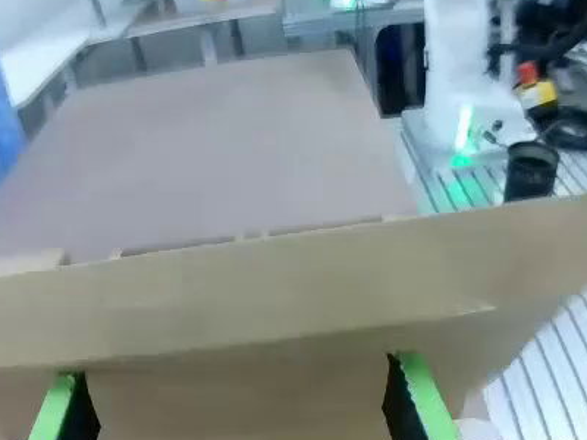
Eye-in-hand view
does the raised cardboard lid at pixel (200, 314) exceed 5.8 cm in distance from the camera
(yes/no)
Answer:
yes
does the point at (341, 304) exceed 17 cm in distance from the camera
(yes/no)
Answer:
no
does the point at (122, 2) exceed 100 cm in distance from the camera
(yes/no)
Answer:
yes
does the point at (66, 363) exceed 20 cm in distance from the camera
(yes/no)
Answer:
no
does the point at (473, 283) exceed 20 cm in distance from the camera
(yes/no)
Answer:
no
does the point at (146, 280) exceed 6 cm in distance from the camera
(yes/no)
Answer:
yes
